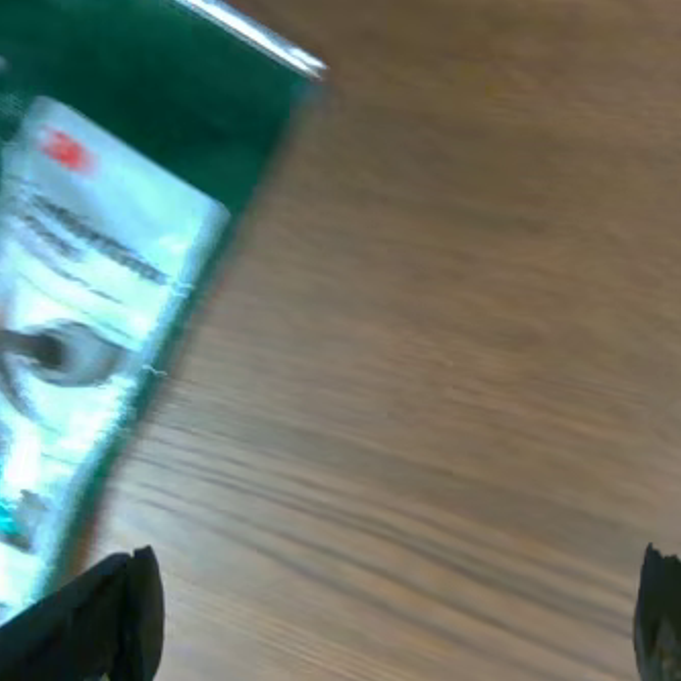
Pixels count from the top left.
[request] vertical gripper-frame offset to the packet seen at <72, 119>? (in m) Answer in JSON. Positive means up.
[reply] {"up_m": 0.053}
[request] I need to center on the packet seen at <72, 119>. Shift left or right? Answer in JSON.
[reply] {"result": "left"}
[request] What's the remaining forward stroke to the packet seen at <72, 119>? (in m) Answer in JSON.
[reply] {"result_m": 0.132}
